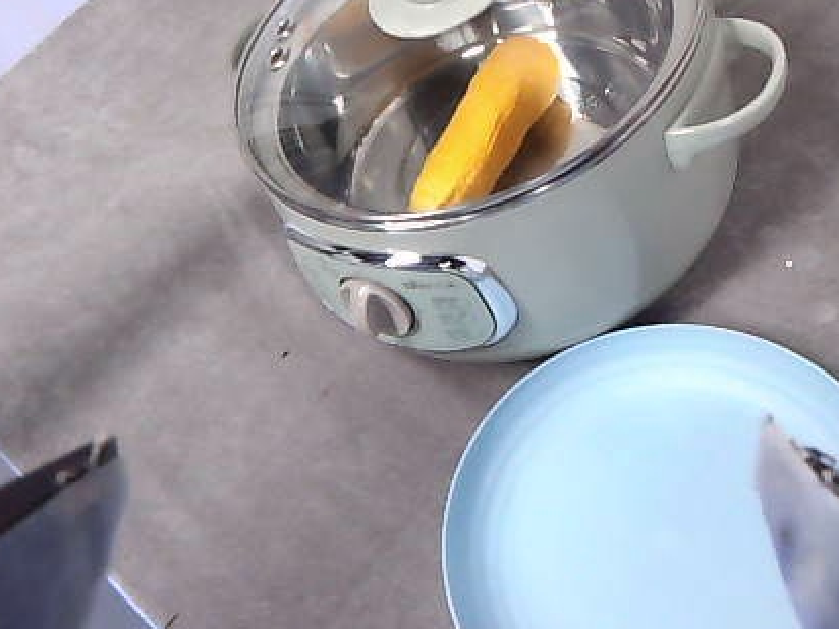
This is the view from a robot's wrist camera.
(1) Say whether the corn at (485, 127) is left of the gripper.
Solution: no
(2) From the fingertips, how far forward (along the gripper axis) is the plate at (677, 552), in meters? A rough figure will do.
Solution: 0.22 meters
(3) How far is the corn at (485, 127) beyond where the jaws currently end, along the gripper axis, in meters? A rough figure will do.
Solution: 0.37 meters
(4) How far must I translate sideways so my jaws align with the plate at (677, 552), in meters? A rough figure will do.
Solution: right by 0.10 meters
